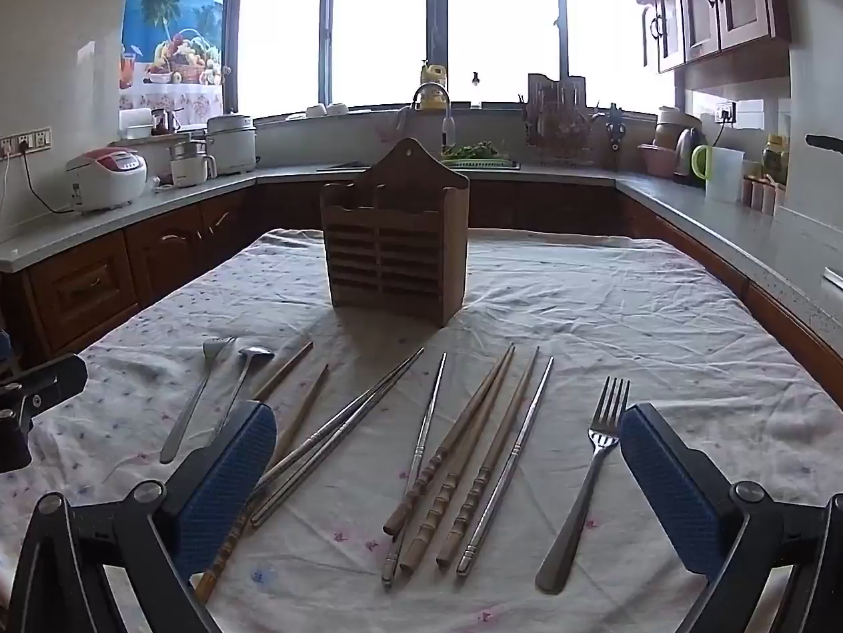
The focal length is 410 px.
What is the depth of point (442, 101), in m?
1.88
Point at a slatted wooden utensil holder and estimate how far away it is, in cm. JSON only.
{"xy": [395, 228], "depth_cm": 40.5}
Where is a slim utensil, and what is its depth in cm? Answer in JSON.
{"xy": [551, 578], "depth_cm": 15.4}
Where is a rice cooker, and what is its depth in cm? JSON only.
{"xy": [106, 177], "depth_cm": 96.8}
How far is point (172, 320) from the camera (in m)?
0.40
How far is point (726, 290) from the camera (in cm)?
53.8
